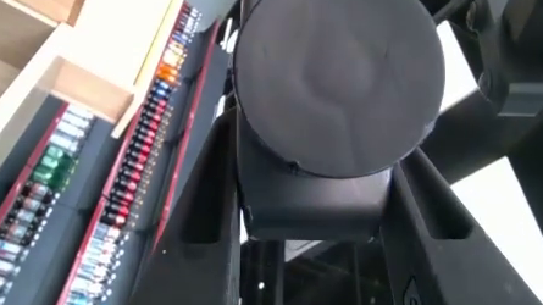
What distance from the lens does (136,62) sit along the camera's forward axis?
2.966 feet

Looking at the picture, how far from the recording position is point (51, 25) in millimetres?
727

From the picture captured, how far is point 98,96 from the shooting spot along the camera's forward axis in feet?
2.897

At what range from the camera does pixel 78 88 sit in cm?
86.6

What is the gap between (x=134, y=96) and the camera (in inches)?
33.58
